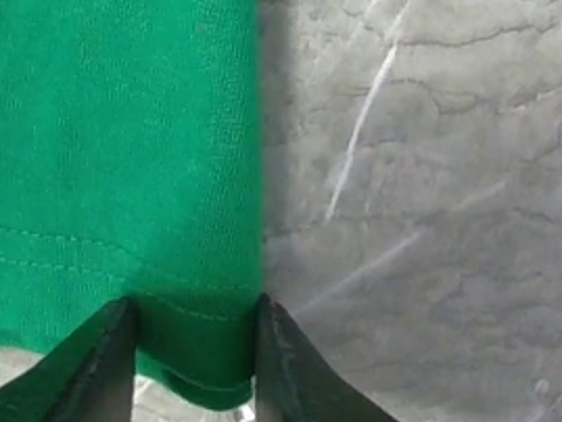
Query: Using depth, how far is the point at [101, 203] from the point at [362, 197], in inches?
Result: About 1.8 in.
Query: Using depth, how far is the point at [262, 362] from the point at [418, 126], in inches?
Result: About 1.7 in.
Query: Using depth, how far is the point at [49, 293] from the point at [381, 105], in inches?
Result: About 2.8 in.
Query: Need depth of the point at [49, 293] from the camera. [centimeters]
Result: About 15.3 cm.
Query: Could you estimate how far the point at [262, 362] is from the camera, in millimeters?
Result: About 129 mm.
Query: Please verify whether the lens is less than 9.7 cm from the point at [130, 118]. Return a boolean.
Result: False
